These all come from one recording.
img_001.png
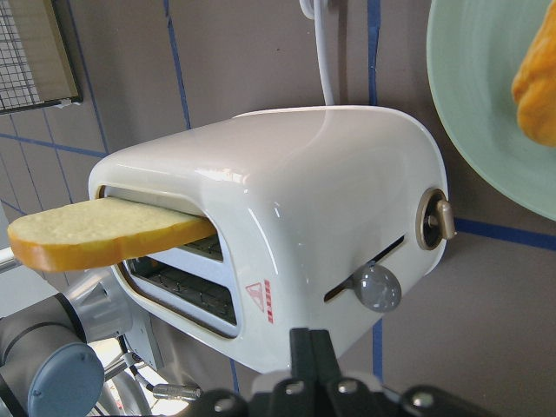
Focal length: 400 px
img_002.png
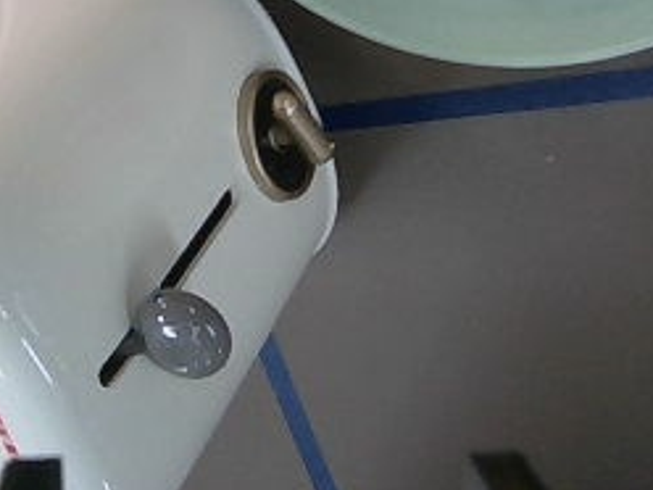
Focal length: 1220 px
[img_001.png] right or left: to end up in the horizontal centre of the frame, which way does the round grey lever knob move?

Left.

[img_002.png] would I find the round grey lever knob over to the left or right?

Left.

